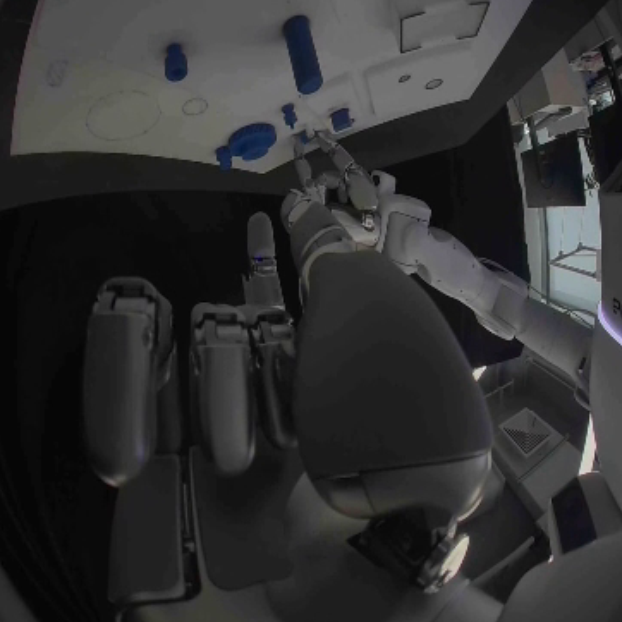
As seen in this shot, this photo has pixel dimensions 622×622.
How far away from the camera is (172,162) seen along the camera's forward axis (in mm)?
234

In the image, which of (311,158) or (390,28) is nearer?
(390,28)

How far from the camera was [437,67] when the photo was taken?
6.40 inches

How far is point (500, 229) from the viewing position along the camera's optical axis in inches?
39.40

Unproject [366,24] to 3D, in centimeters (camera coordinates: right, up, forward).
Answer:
(4.3, 16.5, 11.3)

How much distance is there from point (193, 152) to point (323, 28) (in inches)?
7.80

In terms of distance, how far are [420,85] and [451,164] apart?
1.089 meters

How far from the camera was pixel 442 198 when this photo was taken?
3.430 feet

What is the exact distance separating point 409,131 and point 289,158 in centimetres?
24.3

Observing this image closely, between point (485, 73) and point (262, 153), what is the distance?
11.85 inches

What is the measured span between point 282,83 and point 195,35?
0.336 feet

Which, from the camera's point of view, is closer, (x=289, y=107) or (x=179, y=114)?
(x=179, y=114)

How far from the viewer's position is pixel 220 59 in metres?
0.103

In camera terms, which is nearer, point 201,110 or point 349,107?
point 201,110

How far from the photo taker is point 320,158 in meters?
0.422

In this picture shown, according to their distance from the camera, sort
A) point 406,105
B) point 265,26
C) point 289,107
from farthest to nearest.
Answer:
point 406,105
point 289,107
point 265,26

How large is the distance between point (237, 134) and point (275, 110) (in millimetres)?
50

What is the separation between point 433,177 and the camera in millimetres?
1018

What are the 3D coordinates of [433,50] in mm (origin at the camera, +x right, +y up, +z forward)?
(114, 184, 136)

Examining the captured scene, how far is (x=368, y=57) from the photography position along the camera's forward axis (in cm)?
14.9

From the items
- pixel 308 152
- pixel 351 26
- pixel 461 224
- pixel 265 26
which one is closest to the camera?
pixel 265 26

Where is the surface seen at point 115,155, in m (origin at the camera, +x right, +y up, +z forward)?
(-0.199, 0.121, 0.161)

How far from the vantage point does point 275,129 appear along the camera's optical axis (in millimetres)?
249
